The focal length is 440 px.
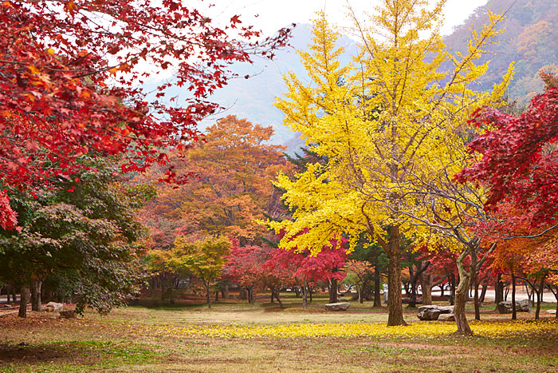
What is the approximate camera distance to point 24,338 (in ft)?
35.4

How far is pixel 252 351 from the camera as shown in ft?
32.1

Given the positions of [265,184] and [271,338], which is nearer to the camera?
[271,338]

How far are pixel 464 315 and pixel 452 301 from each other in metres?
22.8

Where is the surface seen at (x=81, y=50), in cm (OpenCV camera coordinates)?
(-213, -146, 474)

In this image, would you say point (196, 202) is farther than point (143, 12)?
Yes

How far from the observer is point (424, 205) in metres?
10.4

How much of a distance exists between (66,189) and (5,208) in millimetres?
3937

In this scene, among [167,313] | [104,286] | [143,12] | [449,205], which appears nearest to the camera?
[143,12]

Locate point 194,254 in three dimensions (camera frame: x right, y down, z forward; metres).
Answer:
(-5.84, 4.71, 30.55)

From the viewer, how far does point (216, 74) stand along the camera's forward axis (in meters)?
4.63

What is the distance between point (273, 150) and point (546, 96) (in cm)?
4037

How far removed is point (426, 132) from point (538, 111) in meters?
7.65

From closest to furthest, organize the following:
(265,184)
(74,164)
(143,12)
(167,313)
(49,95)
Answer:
(49,95), (143,12), (74,164), (167,313), (265,184)

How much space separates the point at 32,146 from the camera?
288 centimetres

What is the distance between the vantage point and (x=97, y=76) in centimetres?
524

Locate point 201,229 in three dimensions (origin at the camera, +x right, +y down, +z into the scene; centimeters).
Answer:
(-700, 388, 3962)

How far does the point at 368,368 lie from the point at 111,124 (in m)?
6.11

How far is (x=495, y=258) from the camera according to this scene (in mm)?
15320

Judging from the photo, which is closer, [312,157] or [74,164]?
[74,164]

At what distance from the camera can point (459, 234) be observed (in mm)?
11820

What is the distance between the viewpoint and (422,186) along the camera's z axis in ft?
36.6

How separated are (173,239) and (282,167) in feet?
41.5
